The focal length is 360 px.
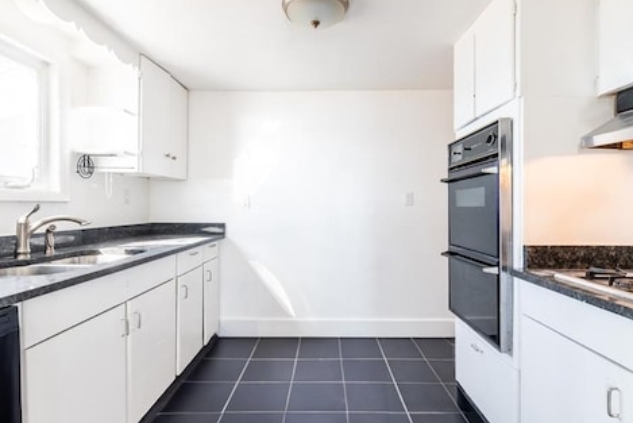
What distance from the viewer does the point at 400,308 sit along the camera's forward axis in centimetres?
315

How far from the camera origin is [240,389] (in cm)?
227

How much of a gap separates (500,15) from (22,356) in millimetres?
2258

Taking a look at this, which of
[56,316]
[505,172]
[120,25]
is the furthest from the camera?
[120,25]

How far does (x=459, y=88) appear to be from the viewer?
211 cm

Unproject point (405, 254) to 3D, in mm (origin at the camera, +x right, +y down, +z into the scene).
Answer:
(776, 370, 3134)

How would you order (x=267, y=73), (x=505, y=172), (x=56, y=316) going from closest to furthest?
(x=56, y=316), (x=505, y=172), (x=267, y=73)

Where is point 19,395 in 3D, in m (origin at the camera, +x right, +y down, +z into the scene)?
(-0.87, 0.53, 1.05)

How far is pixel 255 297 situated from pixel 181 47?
2.04 m

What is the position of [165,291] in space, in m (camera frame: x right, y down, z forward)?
(-0.87, 0.45, 2.05)

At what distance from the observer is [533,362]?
1.42 meters

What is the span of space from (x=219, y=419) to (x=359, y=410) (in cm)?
78

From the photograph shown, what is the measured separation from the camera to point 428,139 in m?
3.11

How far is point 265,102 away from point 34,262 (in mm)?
2083

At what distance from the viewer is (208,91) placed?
313 cm

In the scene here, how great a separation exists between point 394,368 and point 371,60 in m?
2.17

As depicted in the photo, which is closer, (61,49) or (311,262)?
(61,49)

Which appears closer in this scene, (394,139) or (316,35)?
(316,35)

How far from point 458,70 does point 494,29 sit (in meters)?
0.45

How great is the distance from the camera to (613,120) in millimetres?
1370

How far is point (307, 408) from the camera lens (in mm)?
2062

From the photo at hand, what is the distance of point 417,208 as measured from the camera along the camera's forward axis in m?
3.13
